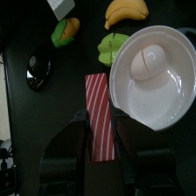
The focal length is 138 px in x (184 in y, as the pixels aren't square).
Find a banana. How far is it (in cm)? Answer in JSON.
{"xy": [125, 8], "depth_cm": 27.2}
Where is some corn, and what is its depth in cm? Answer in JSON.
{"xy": [66, 31], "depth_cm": 34.6}
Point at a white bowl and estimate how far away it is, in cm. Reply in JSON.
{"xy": [164, 92], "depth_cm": 21.7}
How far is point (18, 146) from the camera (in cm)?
38.6
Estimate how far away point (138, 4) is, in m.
0.259
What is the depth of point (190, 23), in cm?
22.4
